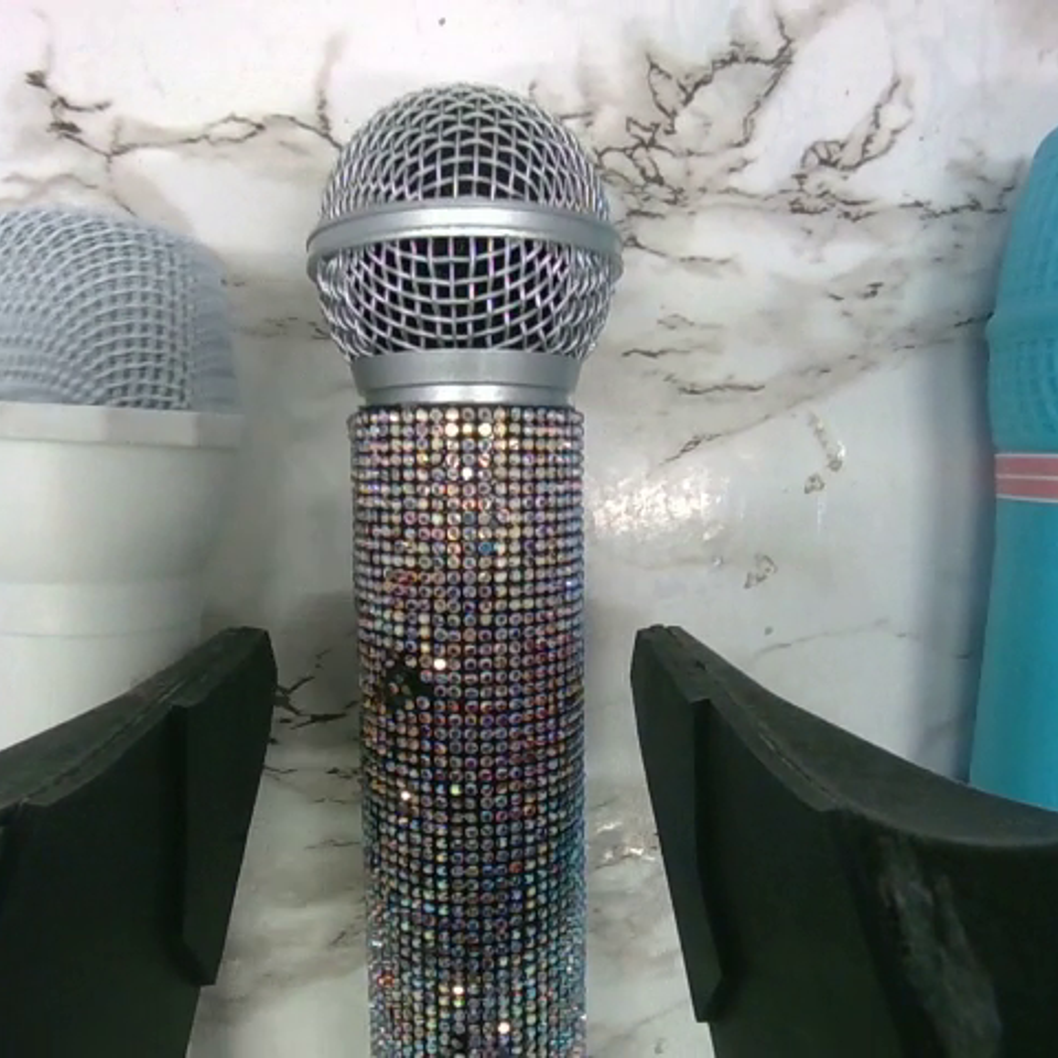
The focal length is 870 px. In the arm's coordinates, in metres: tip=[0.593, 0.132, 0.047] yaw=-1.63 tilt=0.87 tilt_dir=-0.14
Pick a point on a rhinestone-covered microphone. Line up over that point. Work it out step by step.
Rhinestone-covered microphone: pixel (466, 662)
Going straight down, the gripper lands at: (453, 648)
Gap right in the image ≈ 0.001 m
Gap up in the image ≈ 0.001 m
Image right, in the arm's axes = (cos(yaw), sin(yaw)) = (cos(-1.63), sin(-1.63)) = (-0.059, -0.998)
Image up, in the arm's axes = (-sin(yaw), cos(yaw)) = (0.998, -0.059)
Move = gap right · image right + gap up · image up = 0.001 · (-0.059, -0.998) + 0.001 · (0.998, -0.059) = (0.001, -0.001) m
Target = tip + move = (0.593, 0.132) + (0.001, -0.001) = (0.594, 0.131) m
Length of the move = √(0.001² + (-0.001)²) = 0.001 m
Lined up already (within 0.02 m)? 0.001 < 0.02, so yes
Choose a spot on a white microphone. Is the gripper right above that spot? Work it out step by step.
White microphone: pixel (76, 486)
Going straight down, the gripper lands at: (453, 648)
Gap right in the image ≈ -0.055 m
Gap up in the image ≈ 0.027 m
Image right, in the arm's axes = (cos(yaw), sin(yaw)) = (cos(-1.63), sin(-1.63)) = (-0.059, -0.998)
Image up, in the arm's axes = (-sin(yaw), cos(yaw)) = (0.998, -0.059)
Move = gap right · image right + gap up · image up = -0.055 · (-0.059, -0.998) + 0.027 · (0.998, -0.059) = (0.030, 0.053) m
Target = tip + move = (0.593, 0.132) + (0.030, 0.053) = (0.623, 0.185) m
Length of the move = √(0.030² + 0.053²) = 0.061 m
Lined up (within 0.02 m)? 0.061 ≥ 0.02, so no
